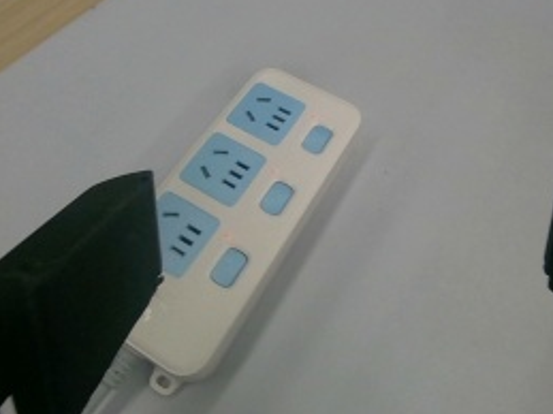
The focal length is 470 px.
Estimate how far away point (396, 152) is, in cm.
28.8
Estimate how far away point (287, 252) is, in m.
0.235
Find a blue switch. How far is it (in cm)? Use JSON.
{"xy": [231, 263], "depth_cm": 21.6}
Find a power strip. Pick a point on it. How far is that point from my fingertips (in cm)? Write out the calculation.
Where the fingertips would meet: pixel (351, 193), depth ≈ 11.4 cm
Power strip: pixel (240, 190), depth ≈ 23.5 cm
Ahead = object depth − fingertip depth = 23.5 − 11.4 = 12.1 cm
Right of the fingertips ≈ -4.6 cm
Down from the fingertips ≈ 0.7 cm
Total distance = √(ahead² + right² + down²) = √(12.1² + (-4.6)² + 0.7²) = 13.0 cm
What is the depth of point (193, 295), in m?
0.207
